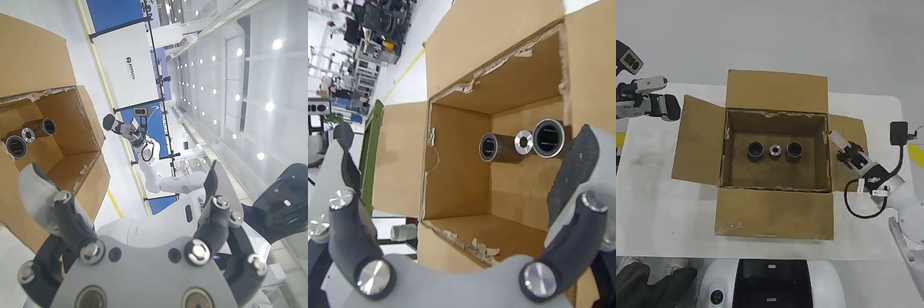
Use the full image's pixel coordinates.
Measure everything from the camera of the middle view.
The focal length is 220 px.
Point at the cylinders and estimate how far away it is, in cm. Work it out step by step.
Location: (547, 137)
Opposite edges: (548, 118), (548, 158)
Size in pixels = 158 - 118 = 40 px
Actual size: about 5.2 cm
Distance = focal length * actual size / size in pixels = 220 * 5.2 / 40 = 28.6 cm
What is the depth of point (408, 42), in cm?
419.5
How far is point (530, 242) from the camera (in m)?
0.28
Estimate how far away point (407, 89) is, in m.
3.52
